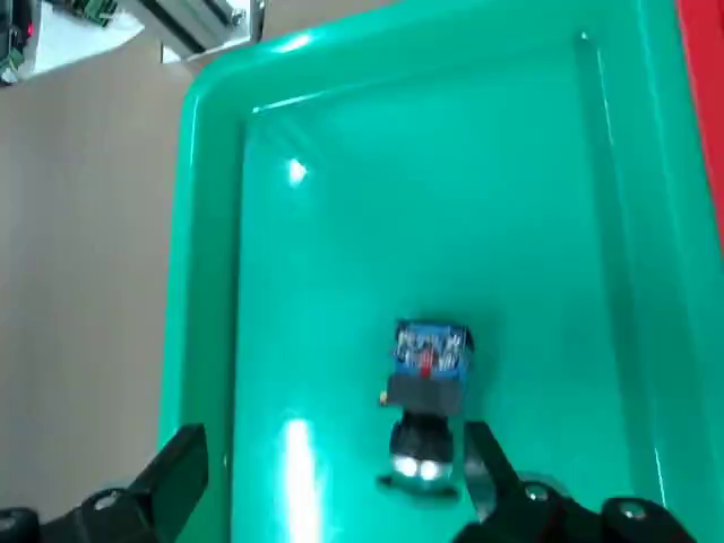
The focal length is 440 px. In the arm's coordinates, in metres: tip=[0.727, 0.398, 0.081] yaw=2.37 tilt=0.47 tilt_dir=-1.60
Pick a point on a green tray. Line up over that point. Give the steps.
Green tray: pixel (481, 164)
Spot straight below the gripper: (393, 410)
Error right in the image ≈ 0.052 m
Error up in the image ≈ 0.126 m
Image right, in the arm's axes = (cos(yaw), sin(yaw)) = (cos(2.37), sin(2.37)) = (-0.717, 0.697)
Image up, in the arm's axes = (-sin(yaw), cos(yaw)) = (-0.697, -0.717)
Move = error right · image right + error up · image up = 0.052 · (-0.717, 0.697) + 0.126 · (-0.697, -0.717) = (-0.125, -0.054) m
Goal = tip + move = (0.727, 0.398) + (-0.125, -0.054) = (0.602, 0.344) m
Length of the move = √((-0.125)² + (-0.054)²) = 0.136 m
Lined up before moving (within 0.02 m)? 0.136 ≥ 0.02, so no
